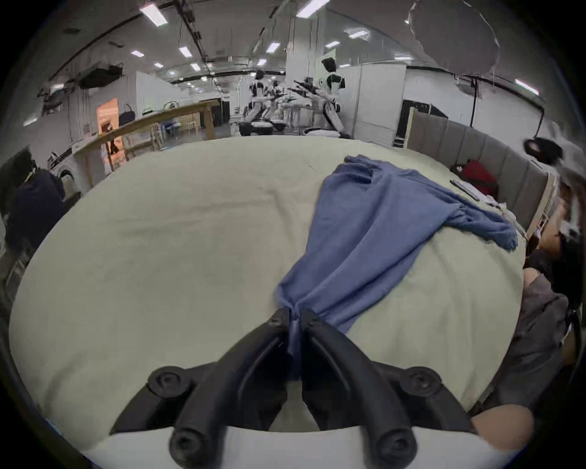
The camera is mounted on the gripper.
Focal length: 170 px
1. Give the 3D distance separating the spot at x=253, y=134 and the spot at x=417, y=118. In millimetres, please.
3087
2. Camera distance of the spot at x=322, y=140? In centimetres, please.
81.5
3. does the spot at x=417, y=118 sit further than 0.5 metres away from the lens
yep
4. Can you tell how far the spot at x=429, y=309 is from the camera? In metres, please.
0.130
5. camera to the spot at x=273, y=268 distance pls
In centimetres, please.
15.6
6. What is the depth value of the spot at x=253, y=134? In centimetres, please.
314.6
